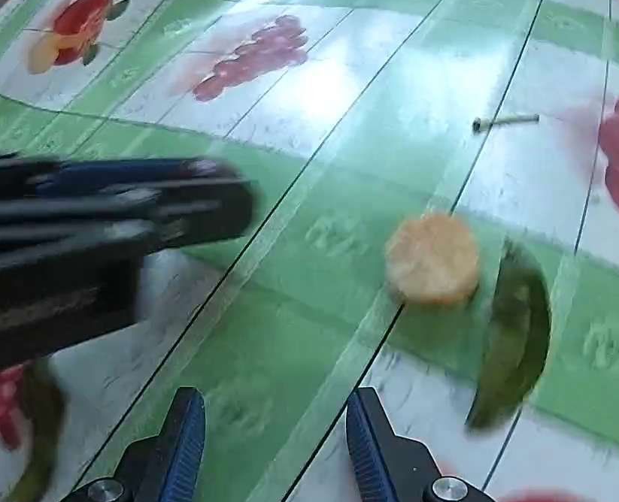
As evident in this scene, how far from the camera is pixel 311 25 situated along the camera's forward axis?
261mm

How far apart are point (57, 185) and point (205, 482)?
102 mm

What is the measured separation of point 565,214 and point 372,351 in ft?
0.289

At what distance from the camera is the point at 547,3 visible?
9.45 inches

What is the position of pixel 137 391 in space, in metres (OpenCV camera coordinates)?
(-0.058, 0.047, 0.145)

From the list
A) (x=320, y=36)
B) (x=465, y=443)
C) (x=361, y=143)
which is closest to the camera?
(x=465, y=443)

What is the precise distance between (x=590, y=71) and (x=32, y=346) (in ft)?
0.838

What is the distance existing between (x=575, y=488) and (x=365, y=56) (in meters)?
0.214

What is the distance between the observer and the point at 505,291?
0.133 m

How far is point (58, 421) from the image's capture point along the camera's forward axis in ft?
0.467

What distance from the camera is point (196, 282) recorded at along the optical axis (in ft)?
0.543

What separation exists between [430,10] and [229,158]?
6.30 inches

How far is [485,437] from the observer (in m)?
0.115

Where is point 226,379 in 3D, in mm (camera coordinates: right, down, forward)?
(-26, 41, 141)

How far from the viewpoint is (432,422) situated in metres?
0.121

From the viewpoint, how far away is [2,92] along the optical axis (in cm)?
31.0

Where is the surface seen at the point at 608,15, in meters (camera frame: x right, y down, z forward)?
(0.195, -0.155, 0.225)

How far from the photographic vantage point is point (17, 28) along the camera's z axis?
0.340 metres

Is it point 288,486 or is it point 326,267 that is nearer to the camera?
point 288,486

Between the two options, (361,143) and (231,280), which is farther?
(361,143)

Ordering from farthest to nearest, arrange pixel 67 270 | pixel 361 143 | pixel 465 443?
pixel 361 143, pixel 465 443, pixel 67 270

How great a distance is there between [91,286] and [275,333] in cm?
8.2

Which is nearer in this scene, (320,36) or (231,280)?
(231,280)
